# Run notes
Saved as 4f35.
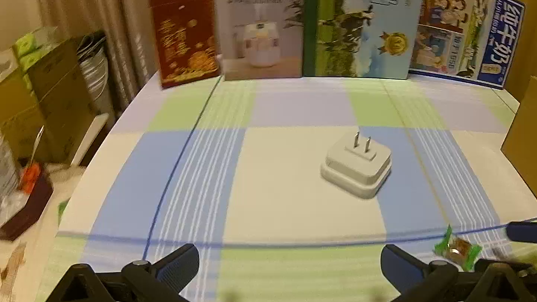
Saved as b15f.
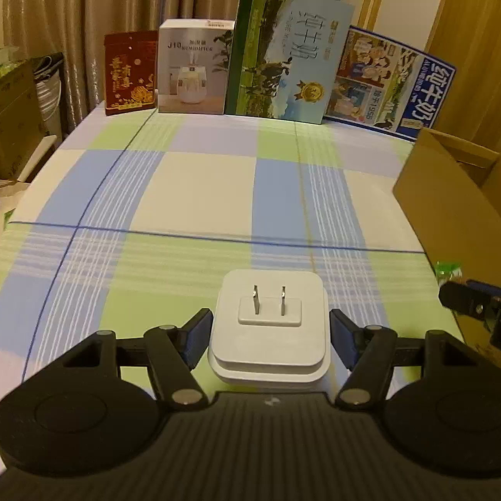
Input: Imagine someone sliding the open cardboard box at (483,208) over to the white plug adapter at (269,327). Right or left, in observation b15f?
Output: left
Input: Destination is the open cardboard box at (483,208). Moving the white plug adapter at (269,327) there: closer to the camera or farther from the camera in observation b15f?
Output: farther
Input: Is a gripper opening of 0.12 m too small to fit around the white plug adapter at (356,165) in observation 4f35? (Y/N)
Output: N
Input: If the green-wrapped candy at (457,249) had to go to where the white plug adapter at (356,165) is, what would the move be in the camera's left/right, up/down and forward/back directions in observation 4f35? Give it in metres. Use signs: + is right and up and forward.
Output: [-0.086, 0.076, 0.050]
